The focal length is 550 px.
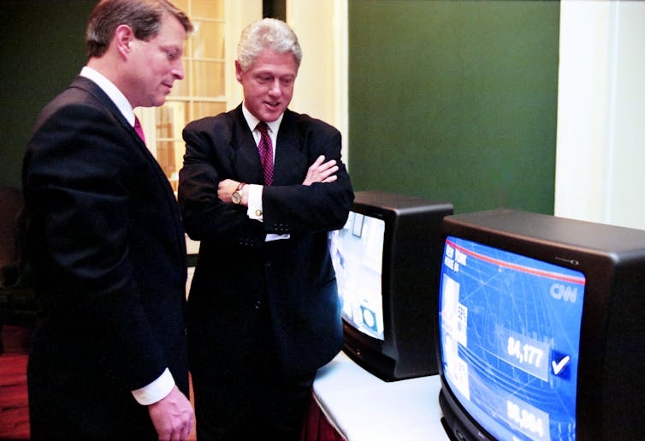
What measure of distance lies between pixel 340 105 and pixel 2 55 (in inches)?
121

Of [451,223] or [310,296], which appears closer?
[451,223]

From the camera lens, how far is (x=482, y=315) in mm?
1053

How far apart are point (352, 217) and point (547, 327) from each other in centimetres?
83

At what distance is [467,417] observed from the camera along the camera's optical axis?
1126 mm

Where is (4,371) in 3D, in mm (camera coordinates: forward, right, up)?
(3697, -2117, -1003)

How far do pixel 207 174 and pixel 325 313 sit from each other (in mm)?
514

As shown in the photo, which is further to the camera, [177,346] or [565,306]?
[177,346]

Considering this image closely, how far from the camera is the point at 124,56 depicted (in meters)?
1.11

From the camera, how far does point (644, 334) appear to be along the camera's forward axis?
0.79 metres

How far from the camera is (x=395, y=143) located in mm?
2264

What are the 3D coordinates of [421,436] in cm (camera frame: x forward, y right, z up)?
(120, 21, -46)

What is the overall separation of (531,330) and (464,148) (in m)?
1.02

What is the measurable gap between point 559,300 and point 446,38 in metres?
1.28

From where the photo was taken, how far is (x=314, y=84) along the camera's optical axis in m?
2.99

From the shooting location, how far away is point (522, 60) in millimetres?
1556

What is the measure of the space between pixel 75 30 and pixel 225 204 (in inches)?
141

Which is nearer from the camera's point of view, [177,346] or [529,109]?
[177,346]

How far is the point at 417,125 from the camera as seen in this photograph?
2.10 m

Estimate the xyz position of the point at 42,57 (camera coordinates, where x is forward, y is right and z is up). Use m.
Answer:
(4.29, -2.17, 1.26)

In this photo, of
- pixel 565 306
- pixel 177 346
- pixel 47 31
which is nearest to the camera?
pixel 565 306

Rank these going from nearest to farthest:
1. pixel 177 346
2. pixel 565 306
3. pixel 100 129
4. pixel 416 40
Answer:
1. pixel 565 306
2. pixel 100 129
3. pixel 177 346
4. pixel 416 40

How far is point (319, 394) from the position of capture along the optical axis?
4.88ft
